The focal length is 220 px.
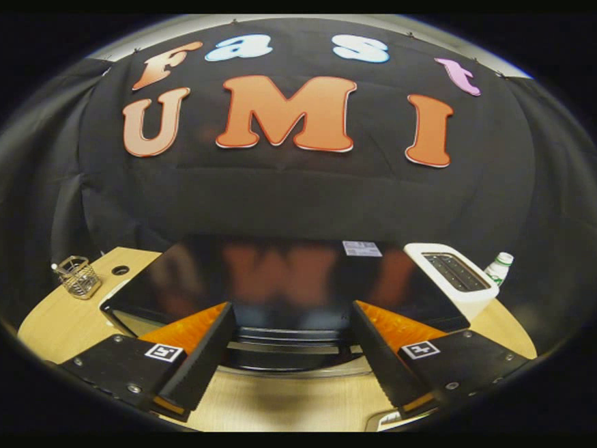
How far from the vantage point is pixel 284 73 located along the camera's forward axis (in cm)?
44.9

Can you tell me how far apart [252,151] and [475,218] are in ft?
2.402

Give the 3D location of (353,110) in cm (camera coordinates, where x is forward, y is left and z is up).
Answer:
(48.7, -14.1, 32.9)

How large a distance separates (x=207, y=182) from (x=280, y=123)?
0.885ft

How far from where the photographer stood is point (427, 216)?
0.585m

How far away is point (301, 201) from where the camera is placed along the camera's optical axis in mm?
590

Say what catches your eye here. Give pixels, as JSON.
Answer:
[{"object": "toaster oven", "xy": [287, 277]}]

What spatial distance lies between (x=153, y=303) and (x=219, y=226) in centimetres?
48.0

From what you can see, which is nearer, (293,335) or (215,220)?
(293,335)

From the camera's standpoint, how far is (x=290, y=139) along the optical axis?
52.5 cm

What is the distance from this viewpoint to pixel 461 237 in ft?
1.963

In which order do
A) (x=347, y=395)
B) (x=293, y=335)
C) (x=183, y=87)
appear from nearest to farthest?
(x=293, y=335) < (x=347, y=395) < (x=183, y=87)

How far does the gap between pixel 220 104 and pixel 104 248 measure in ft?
2.854

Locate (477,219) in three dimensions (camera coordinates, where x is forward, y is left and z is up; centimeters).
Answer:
(57.3, -60.1, 2.5)

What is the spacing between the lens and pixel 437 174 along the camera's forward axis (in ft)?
1.757

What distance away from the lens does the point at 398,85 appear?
44.2 cm

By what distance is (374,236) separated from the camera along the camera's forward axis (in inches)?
24.23
